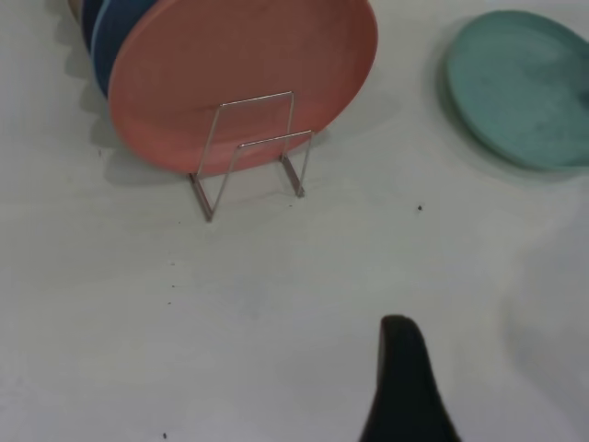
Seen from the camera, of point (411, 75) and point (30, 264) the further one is point (411, 75).
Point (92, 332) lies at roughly 39.3 cm from the camera.
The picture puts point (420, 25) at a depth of 60.0 cm.
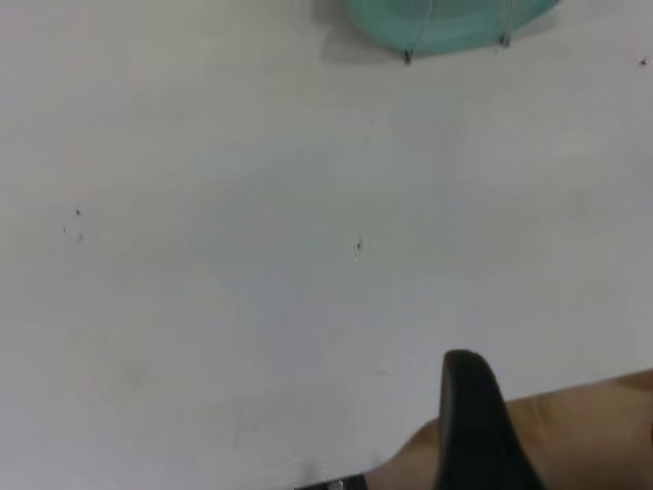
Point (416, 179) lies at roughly 48.8 cm from the camera.
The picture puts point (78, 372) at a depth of 43.6 cm.
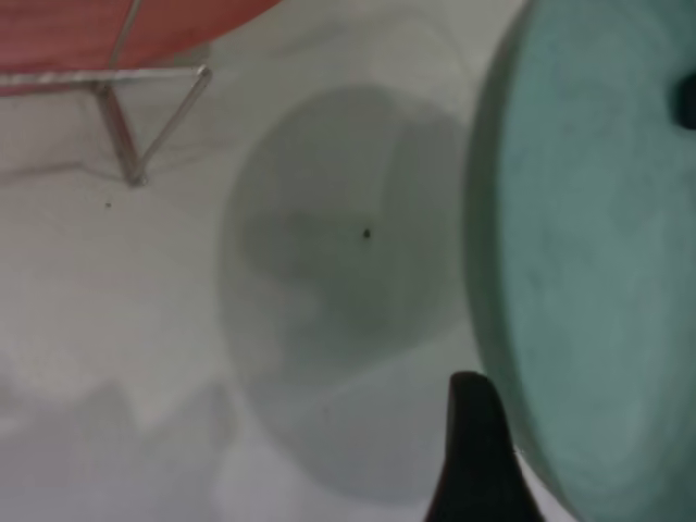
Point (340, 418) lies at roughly 22.7 cm from the camera.
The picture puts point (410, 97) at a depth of 25.4 cm.
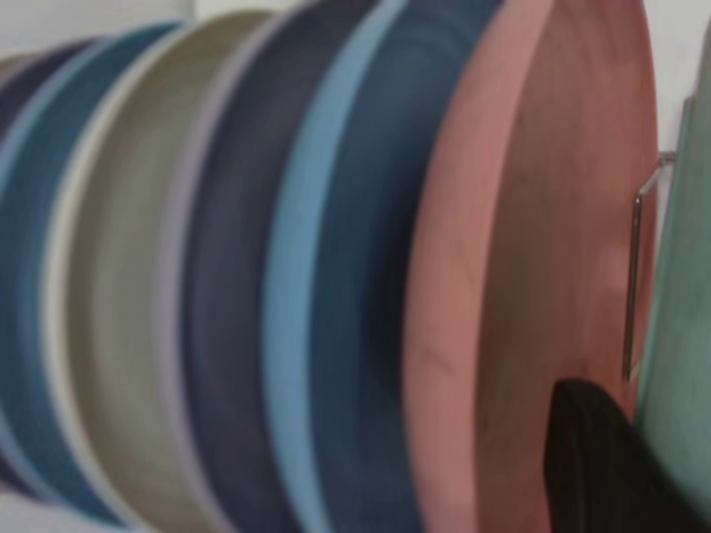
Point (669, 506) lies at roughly 8.9 cm from the camera.
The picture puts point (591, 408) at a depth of 11.4 cm.
